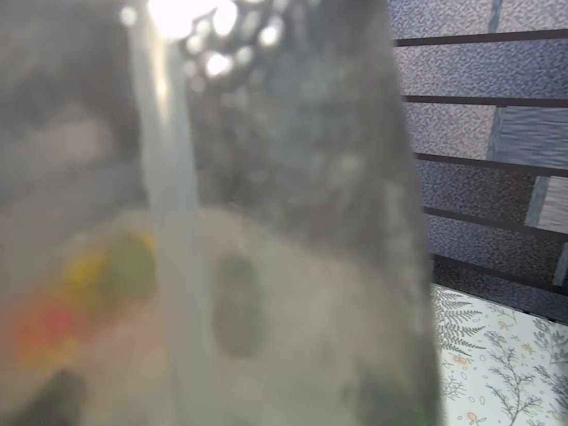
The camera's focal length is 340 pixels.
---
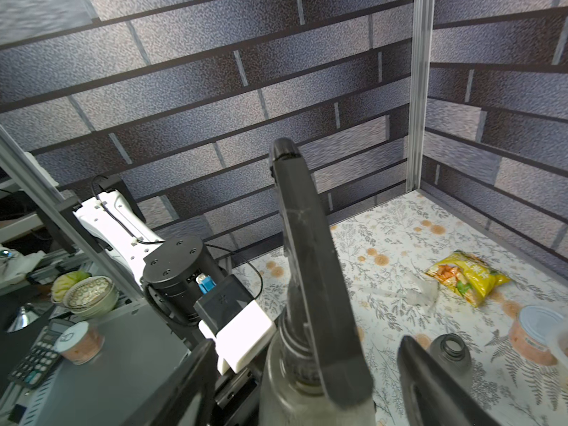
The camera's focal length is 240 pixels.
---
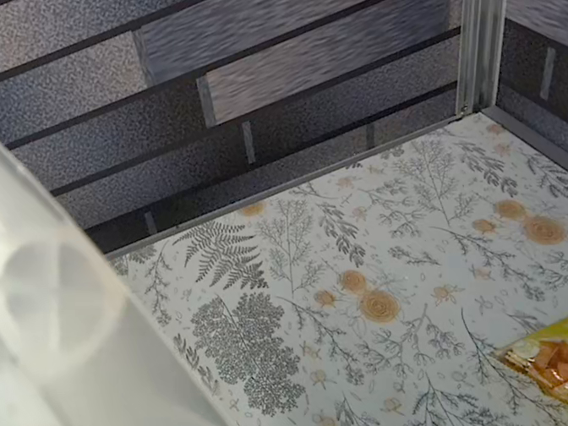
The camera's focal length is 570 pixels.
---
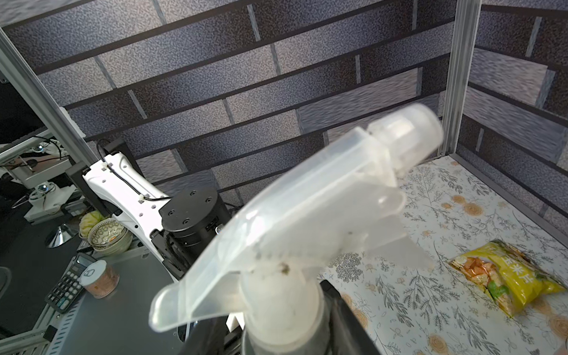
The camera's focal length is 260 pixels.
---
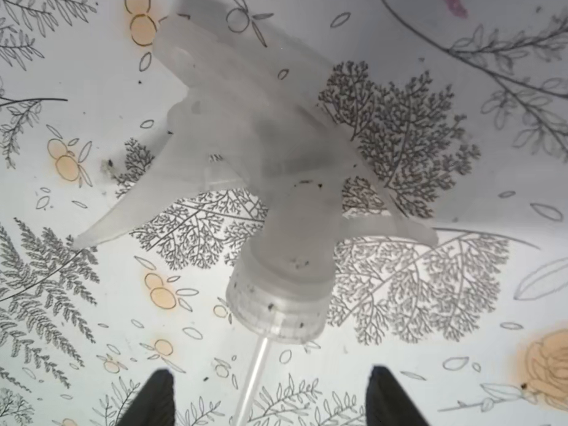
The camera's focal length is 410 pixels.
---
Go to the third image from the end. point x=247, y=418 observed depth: 618 millimeters
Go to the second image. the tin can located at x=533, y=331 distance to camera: 372 millimeters
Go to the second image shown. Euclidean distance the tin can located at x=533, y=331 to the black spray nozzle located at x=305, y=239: 550 millimeters
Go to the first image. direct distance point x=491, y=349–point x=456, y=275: 184 millimeters
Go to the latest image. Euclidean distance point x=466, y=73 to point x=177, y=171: 91 millimeters
